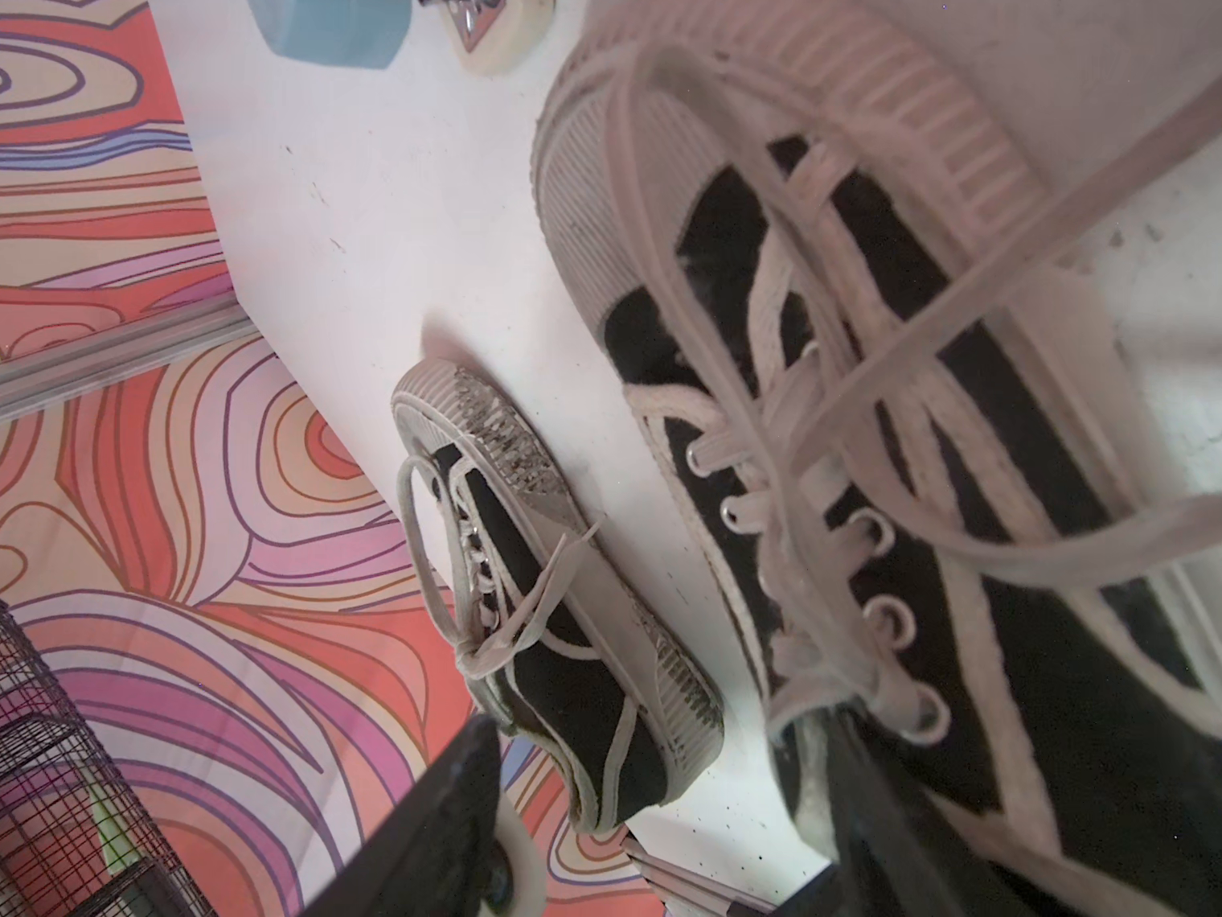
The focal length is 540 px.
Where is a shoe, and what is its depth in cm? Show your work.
Pixel: (584, 680)
Edge pixels: (391, 406), (668, 800)
Apparent size = sqrt((668 - 391)**2 + (800 - 406)**2) = 482 px
Actual size ~ 23.3 cm
Depth = focal length * actual size / apparent size = 540 * 23.3 / 482 = 26.1 cm
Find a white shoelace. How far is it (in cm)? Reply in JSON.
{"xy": [481, 650], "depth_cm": 25.5}
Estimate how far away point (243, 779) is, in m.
0.499
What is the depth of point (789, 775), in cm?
11.1
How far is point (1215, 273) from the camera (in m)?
0.093
